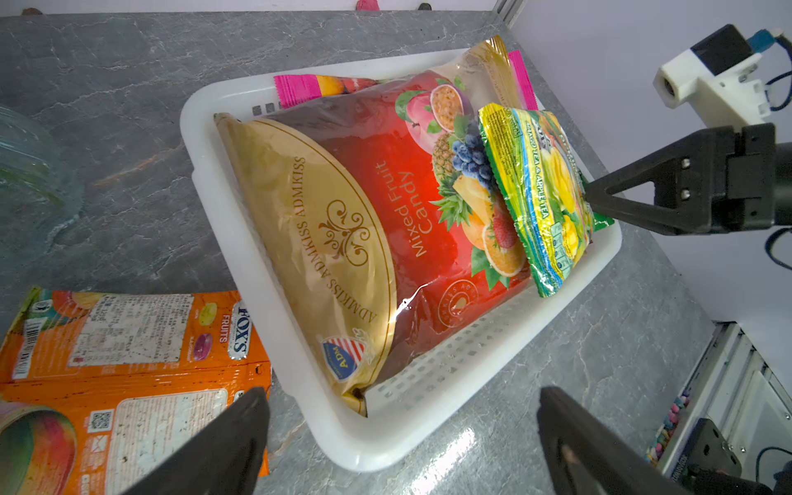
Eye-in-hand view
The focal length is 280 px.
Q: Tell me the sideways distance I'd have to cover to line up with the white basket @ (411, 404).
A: 0.7 cm right
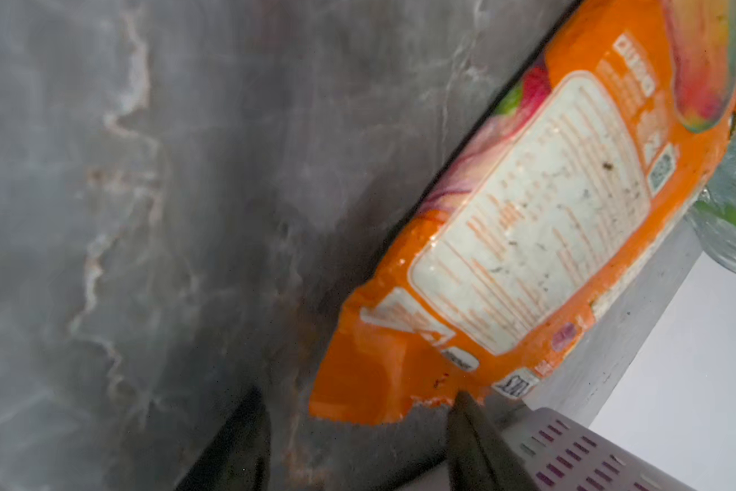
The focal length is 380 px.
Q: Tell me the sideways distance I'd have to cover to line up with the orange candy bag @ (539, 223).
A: 4.4 cm right
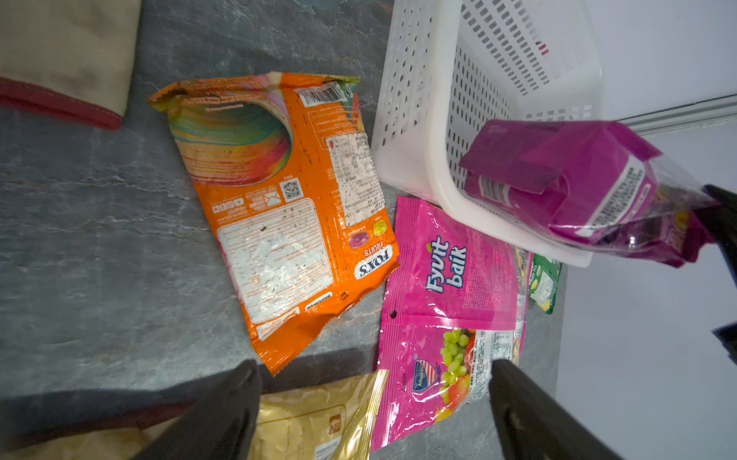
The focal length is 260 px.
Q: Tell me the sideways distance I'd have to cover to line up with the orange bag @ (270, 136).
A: 5.9 cm left
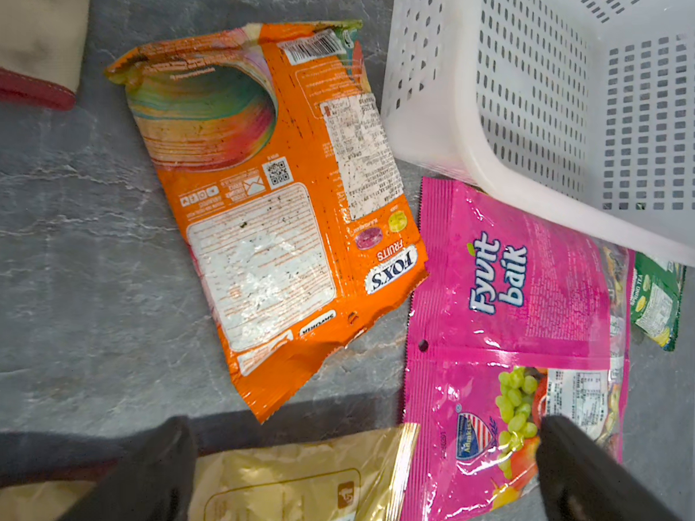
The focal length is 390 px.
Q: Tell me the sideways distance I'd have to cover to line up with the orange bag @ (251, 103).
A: 5.0 cm left
